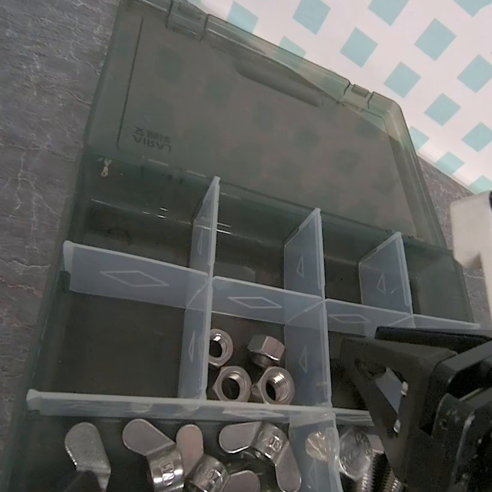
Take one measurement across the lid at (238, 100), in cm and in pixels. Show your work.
Physical span ≈ 30.6 cm
Edges: (104, 65), (411, 145)
Apparent span = √((411 − 104)² + (145 − 65)²) = 317 px
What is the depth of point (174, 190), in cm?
26.1
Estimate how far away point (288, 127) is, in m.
0.38
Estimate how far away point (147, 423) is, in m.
0.22
